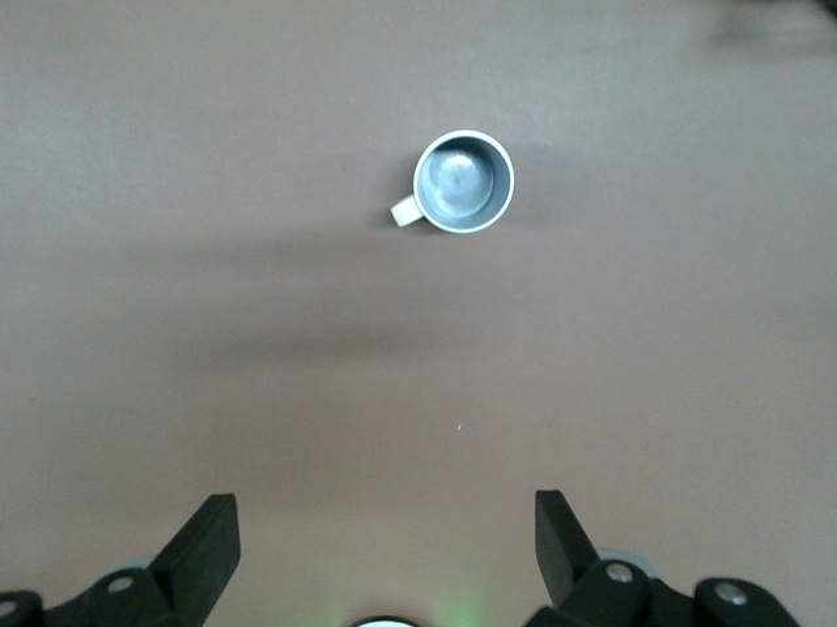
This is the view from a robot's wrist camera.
Current distance from fingertips to the cup?
=> approx. 39.7 centimetres
